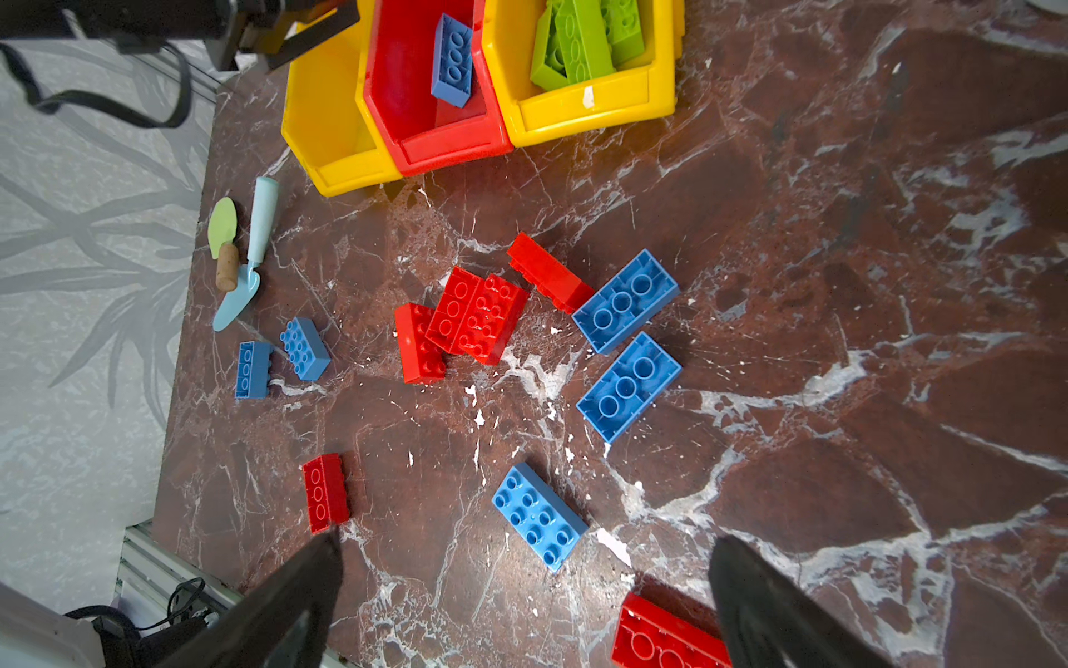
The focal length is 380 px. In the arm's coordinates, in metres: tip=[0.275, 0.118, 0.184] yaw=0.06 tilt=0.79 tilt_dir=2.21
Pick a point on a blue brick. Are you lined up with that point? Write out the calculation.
Blue brick: at (547, 522)
Where the gripper would land, going straight down: (652, 462)
Error right in the picture ~ -0.067 m
Error up in the picture ~ -0.039 m
Picture right, in the arm's axes = (cos(yaw), sin(yaw)) = (cos(0.06), sin(0.06)) = (0.998, 0.060)
Picture up, in the arm's axes = (-sin(yaw), cos(yaw)) = (-0.060, 0.998)
Move = error right * picture right + error up * picture up = -0.067 * (0.998, 0.060) + (-0.039) * (-0.060, 0.998) = (-0.065, -0.043) m
New position = tip + move = (0.275, 0.118) + (-0.065, -0.043) = (0.210, 0.075) m
Length of the move = sqrt((-0.065)**2 + (-0.043)**2) = 0.078 m
Lined up (within 0.02 m)? 0.078 >= 0.02, so no
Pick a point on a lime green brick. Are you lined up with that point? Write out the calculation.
Lime green brick: at (580, 26)
Where the gripper would land, going straight down: (652, 462)
Error right in the picture ~ -0.025 m
Error up in the picture ~ 0.274 m
Picture right, in the arm's axes = (cos(yaw), sin(yaw)) = (cos(0.06), sin(0.06)) = (0.998, 0.060)
Picture up, in the arm's axes = (-sin(yaw), cos(yaw)) = (-0.060, 0.998)
Move = error right * picture right + error up * picture up = -0.025 * (0.998, 0.060) + 0.274 * (-0.060, 0.998) = (-0.041, 0.272) m
New position = tip + move = (0.275, 0.118) + (-0.041, 0.272) = (0.234, 0.390) m
Length of the move = sqrt((-0.041)**2 + 0.272**2) = 0.275 m
Lined up (within 0.02 m)? 0.275 >= 0.02, so no
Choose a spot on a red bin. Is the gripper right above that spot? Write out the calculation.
Red bin: at (435, 135)
Where the gripper would land, going straight down: (652, 462)
Error right in the picture ~ -0.157 m
Error up in the picture ~ 0.245 m
Picture right, in the arm's axes = (cos(yaw), sin(yaw)) = (cos(0.06), sin(0.06)) = (0.998, 0.060)
Picture up, in the arm's axes = (-sin(yaw), cos(yaw)) = (-0.060, 0.998)
Move = error right * picture right + error up * picture up = -0.157 * (0.998, 0.060) + 0.245 * (-0.060, 0.998) = (-0.171, 0.235) m
New position = tip + move = (0.275, 0.118) + (-0.171, 0.235) = (0.104, 0.353) m
Length of the move = sqrt((-0.171)**2 + 0.235**2) = 0.291 m
Lined up (within 0.02 m)? 0.291 >= 0.02, so no
